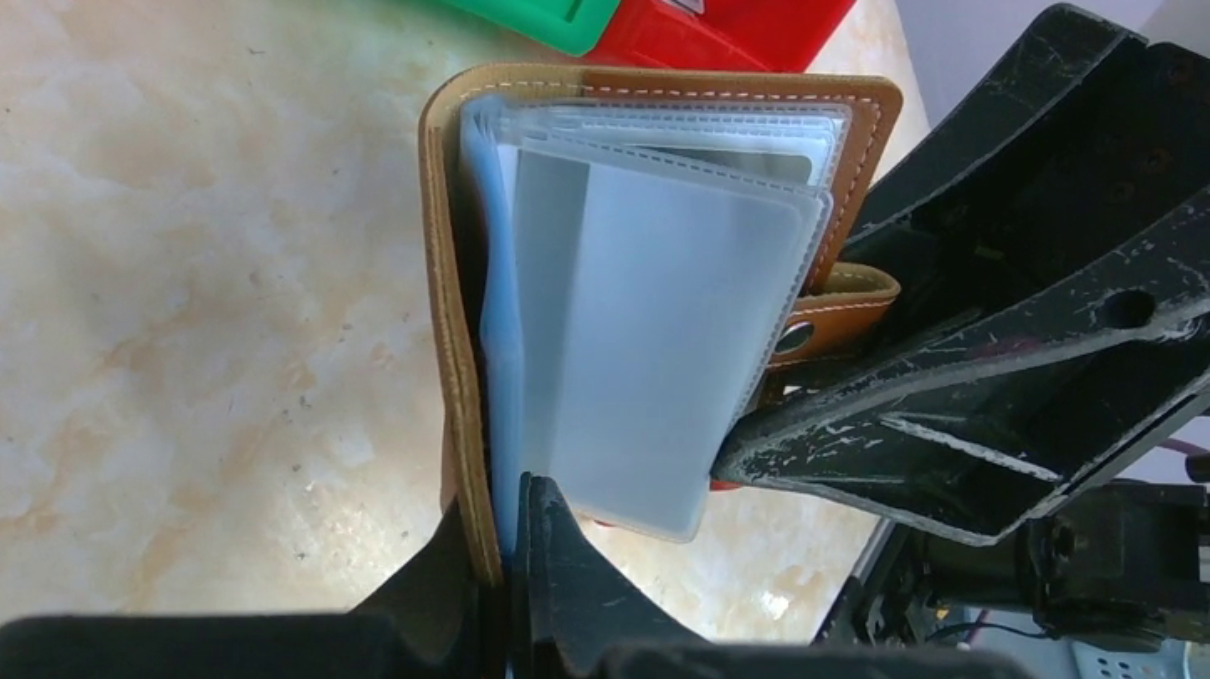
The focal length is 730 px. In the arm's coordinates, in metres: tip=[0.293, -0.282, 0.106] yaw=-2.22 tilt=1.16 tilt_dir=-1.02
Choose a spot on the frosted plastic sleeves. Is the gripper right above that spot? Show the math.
Frosted plastic sleeves: at (663, 318)
Going straight down, the gripper lands at: (321, 502)
Offset right in the picture ≈ 0.006 m
Offset up in the picture ≈ 0.031 m
Picture right, in the arm's axes = (cos(yaw), sin(yaw)) = (cos(-2.22), sin(-2.22)) = (-0.605, -0.797)
Picture up, in the arm's axes = (-sin(yaw), cos(yaw)) = (0.797, -0.605)
Move = offset right × picture right + offset up × picture up = 0.006 × (-0.605, -0.797) + 0.031 × (0.797, -0.605) = (0.021, -0.024) m
New position = tip + move = (0.293, -0.282) + (0.021, -0.024) = (0.314, -0.306) m
Distance to move = √(0.021² + (-0.024)²) = 0.032 m
Lined up (within 0.02 m)? 0.032 ≥ 0.02, so no
